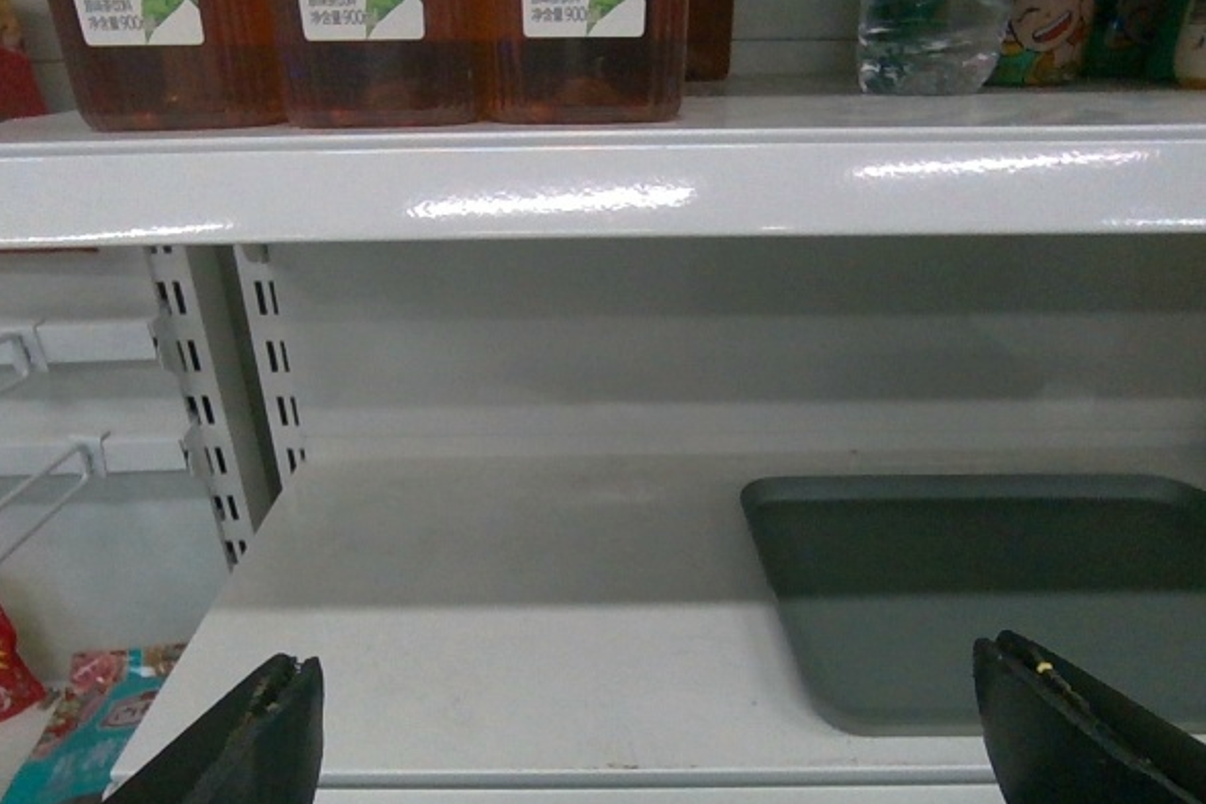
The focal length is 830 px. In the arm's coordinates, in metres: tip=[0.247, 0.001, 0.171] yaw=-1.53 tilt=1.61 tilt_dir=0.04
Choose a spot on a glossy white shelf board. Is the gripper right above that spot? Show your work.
Glossy white shelf board: pixel (154, 185)
Spot straight below the gripper: below the picture
Error right in the picture ≈ -0.130 m
Error up in the picture ≈ 0.177 m
Picture right, in the arm's axes = (cos(yaw), sin(yaw)) = (cos(-1.53), sin(-1.53)) = (0.041, -0.999)
Picture up, in the arm's axes = (-sin(yaw), cos(yaw)) = (0.999, 0.041)
Move = error right * picture right + error up * picture up = -0.130 * (0.041, -0.999) + 0.177 * (0.999, 0.041) = (0.171, 0.137) m
New position = tip + move = (0.247, 0.001) + (0.171, 0.137) = (0.418, 0.138) m
Length of the move = sqrt(0.171^2 + 0.137^2) = 0.219 m
Lined up (within 0.02 m)? 0.219 >= 0.02, so no
